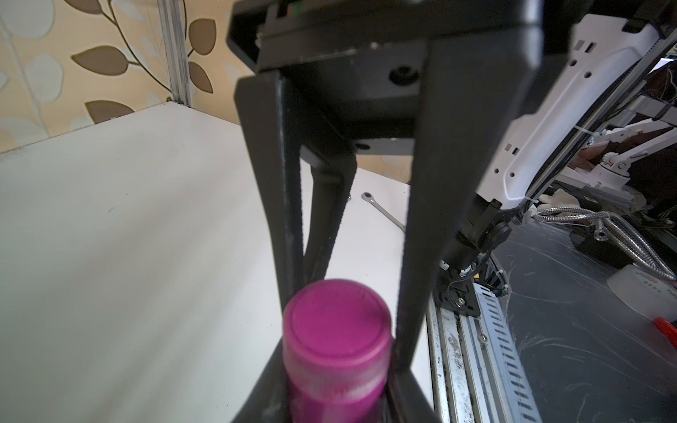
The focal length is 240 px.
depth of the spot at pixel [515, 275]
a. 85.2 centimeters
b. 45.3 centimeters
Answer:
b.
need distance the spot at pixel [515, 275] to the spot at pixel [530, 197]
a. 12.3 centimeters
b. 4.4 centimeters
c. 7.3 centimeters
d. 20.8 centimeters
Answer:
d.
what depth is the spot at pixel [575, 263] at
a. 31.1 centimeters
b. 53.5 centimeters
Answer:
b.
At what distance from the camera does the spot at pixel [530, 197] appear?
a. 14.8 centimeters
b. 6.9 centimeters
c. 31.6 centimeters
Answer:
c.
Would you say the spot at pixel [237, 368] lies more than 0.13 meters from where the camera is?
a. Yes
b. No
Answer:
a.
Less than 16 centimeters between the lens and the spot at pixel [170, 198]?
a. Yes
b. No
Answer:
b.
